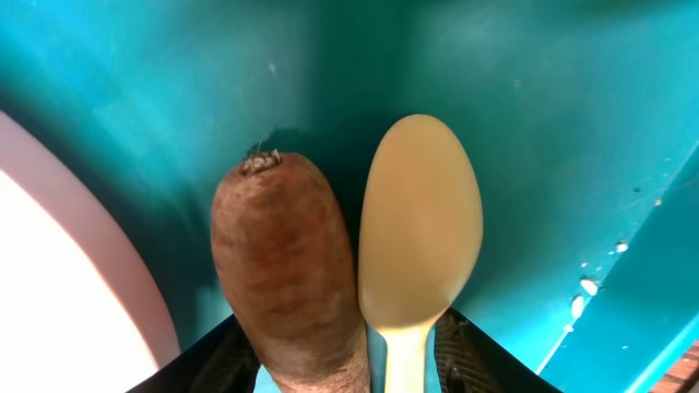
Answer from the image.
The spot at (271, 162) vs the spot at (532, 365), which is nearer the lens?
the spot at (271, 162)
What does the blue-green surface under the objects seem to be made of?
Smooth plastic
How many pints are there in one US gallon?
There are eight pints in one US gallon.
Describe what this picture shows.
Black gripper fingers reach in around a reddish-brown, sweet-potato-like object and a tan spoon on a blue-green surface, with a rounded white object at the left.
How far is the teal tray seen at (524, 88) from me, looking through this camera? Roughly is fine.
70 millimeters
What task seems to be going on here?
Grasping objects with a gripper
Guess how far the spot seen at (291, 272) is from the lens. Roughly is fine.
64 millimeters
